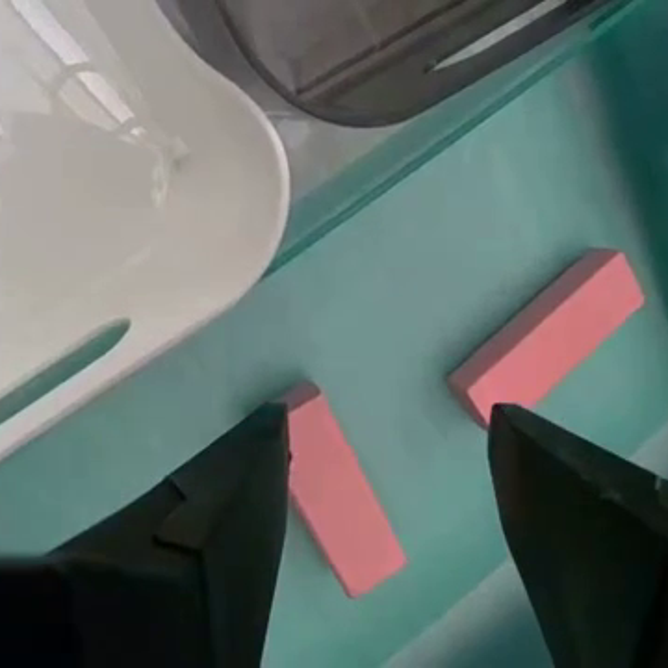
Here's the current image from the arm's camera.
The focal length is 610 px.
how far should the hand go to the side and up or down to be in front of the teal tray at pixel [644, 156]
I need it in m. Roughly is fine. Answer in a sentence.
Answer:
Shift it 0.10m to the right and 0.04m up.
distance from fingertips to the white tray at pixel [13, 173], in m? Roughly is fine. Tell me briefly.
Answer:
Approximately 0.12m.
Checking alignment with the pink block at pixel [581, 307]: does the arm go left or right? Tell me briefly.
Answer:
Hmm, right.
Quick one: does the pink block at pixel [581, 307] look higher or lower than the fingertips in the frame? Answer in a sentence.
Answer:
In the frame, the pink block at pixel [581, 307] appears higher than the fingertips.
